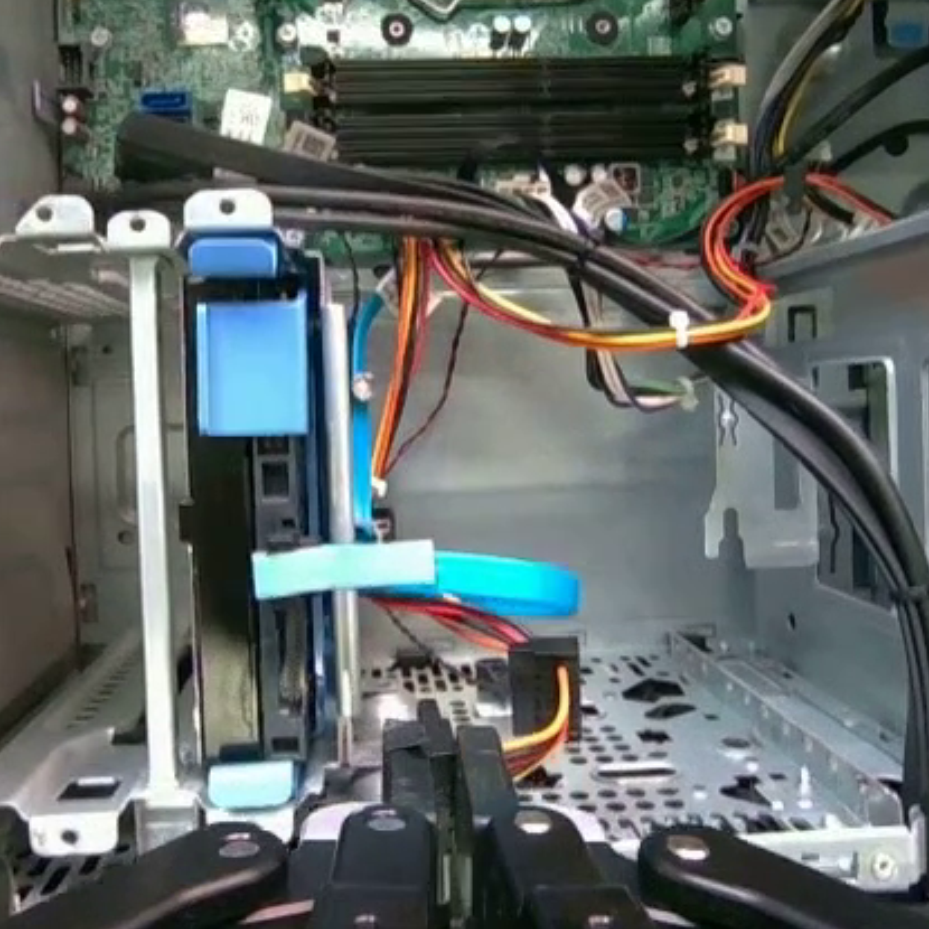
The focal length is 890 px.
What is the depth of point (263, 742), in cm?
18.2
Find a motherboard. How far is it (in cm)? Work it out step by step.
Pixel: (507, 25)
Edge pixels: (61, 54), (733, 54)
Size in the image = 733 - 61 = 672 px
Real size ≈ 24.2 cm
Distance from the camera = focal length · real size / size in the image = 890 · 24.2 / 672 = 32.1 cm
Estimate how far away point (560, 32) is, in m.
0.32
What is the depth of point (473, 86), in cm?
31.7
